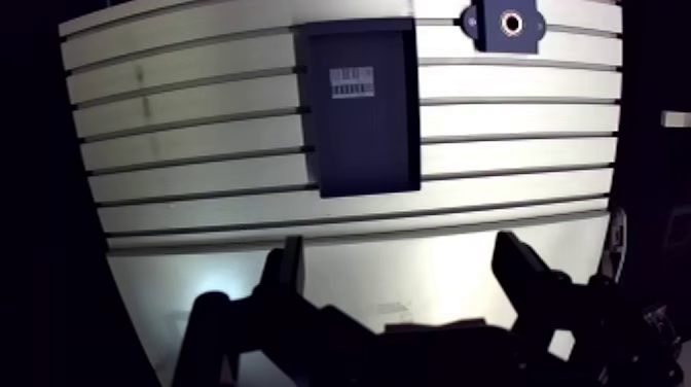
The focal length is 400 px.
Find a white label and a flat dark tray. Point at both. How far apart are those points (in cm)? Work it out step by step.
White label: at (351, 81), depth ≈ 45.2 cm
Flat dark tray: at (361, 107), depth ≈ 46.5 cm
Offset across the image ≈ 3.1 cm
Depth offset = 46.5 − 45.2 = 1.3 cm
Straight-line distance = √(offset across the image² + depth offset²) = √(3.1² + 1.3²) = 3.4 cm
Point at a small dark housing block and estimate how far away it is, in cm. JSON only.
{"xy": [502, 25], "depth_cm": 40.7}
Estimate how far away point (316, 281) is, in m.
0.556
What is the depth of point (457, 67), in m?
0.452
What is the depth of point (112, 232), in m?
0.532
